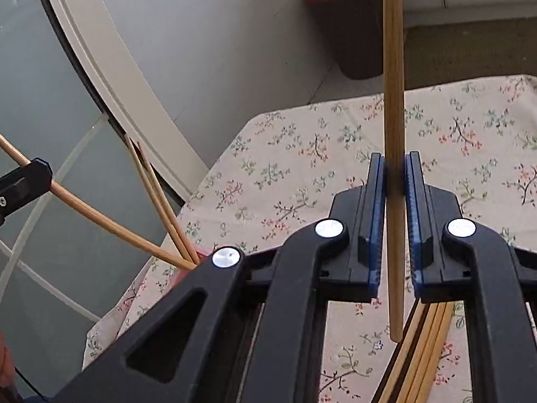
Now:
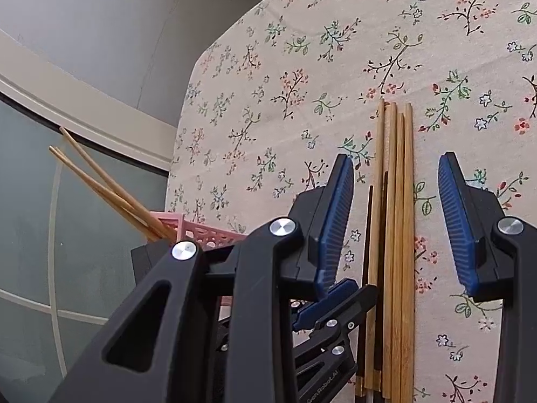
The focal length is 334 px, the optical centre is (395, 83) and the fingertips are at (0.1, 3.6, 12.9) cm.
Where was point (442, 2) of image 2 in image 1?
[508, 172]
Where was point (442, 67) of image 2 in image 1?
[498, 223]
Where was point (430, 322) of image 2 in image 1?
out of view
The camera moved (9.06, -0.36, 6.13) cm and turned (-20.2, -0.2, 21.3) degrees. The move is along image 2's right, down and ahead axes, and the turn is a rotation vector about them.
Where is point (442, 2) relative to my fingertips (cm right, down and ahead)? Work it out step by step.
In image 1: (508, 172)
Lens distortion: too large to triangulate
Depth ≈ 29.4 cm
Right of the camera ≈ 4.3 cm
Down from the camera ≈ -7.3 cm
Offset = (right, down, depth) − fingertips = (4.3, -7.3, 29.4) − (0.1, 3.6, 12.9) = (4.2, -10.9, 16.5) cm
Would the fingertips close on that exact spot? no
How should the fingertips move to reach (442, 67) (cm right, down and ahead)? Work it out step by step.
In image 1: (498, 223)
Lens distortion: too large to triangulate
Depth ≈ 26.5 cm
Right of the camera = (x − centre x) × depth / focal length = (442 − 395) × 26.5 / 334 = 3.7 cm
Down from the camera = (y − centre y) × depth / focal length = (67 − 83) × 26.5 / 334 = -1.3 cm
Offset = (right, down, depth) − fingertips = (3.7, -1.3, 26.5) − (0.1, 3.6, 12.9) = (3.6, -4.9, 13.6) cm
Would the fingertips close on that exact spot? no
